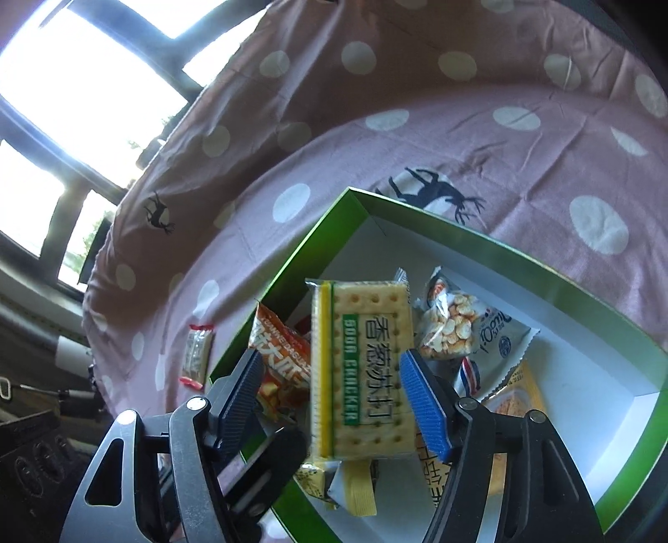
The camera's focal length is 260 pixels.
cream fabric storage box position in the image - Not in the image.
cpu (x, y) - No cpu visible.
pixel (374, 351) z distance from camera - 13 centimeters.
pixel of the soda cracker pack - (363, 368)
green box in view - 1.
